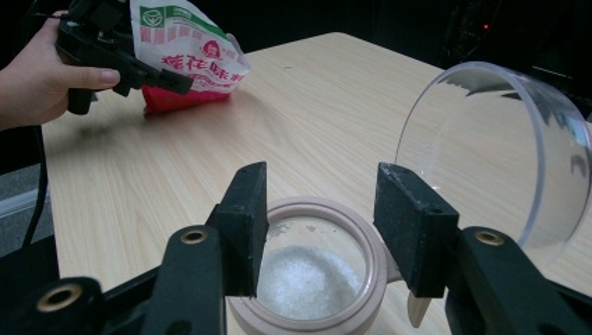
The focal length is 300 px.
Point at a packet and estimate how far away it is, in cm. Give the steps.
Pixel: (182, 45)
Opposite edges: (137, 58), (236, 41)
Size in pixels = sqrt((236 - 137)^2 + (58 - 41)^2) = 100 px
Actual size ≈ 11.6 cm
Depth = focal length * actual size / size in pixels = 300 * 11.6 / 100 = 34.8 cm
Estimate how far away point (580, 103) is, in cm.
154.6
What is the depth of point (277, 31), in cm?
140.6
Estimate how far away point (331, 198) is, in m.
0.301
